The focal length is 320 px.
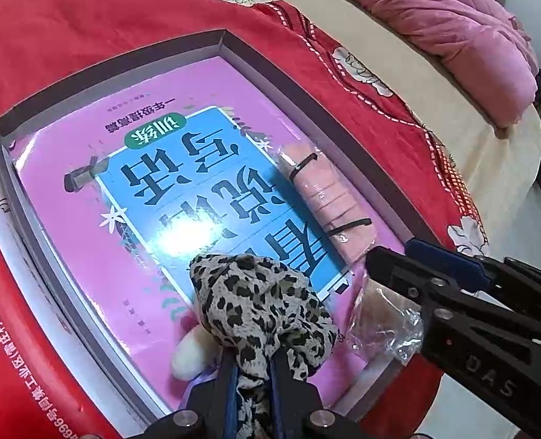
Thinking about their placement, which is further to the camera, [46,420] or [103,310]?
[103,310]

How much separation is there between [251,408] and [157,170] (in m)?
0.17

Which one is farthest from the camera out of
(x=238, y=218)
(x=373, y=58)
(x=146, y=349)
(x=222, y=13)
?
(x=373, y=58)

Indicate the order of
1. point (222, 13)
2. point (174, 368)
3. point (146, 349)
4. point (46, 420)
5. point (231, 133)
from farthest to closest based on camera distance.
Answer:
1. point (222, 13)
2. point (231, 133)
3. point (146, 349)
4. point (174, 368)
5. point (46, 420)

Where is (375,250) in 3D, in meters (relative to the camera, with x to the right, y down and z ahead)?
(0.055, 0.015, 0.160)

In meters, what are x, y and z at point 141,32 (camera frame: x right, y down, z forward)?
(-0.130, -0.204, 0.274)

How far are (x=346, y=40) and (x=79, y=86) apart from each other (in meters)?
0.36

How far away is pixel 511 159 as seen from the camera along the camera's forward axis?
433 mm

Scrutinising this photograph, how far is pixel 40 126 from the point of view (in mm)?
189

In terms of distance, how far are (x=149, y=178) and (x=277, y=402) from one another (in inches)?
6.73

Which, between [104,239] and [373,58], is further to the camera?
[373,58]

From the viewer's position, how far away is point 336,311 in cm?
20.3

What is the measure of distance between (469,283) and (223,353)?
137 mm

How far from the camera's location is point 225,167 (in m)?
0.23

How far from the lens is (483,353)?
2.98 inches

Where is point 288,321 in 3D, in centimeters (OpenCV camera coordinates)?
(0.7, 4.0, 12.0)

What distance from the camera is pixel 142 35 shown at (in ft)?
0.90

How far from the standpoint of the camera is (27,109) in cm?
17.7

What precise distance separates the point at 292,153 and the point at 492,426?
1229 mm

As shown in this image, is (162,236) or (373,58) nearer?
(162,236)

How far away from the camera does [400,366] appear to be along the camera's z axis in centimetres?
16.6

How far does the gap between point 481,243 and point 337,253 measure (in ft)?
0.64

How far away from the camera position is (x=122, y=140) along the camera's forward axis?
0.692 feet
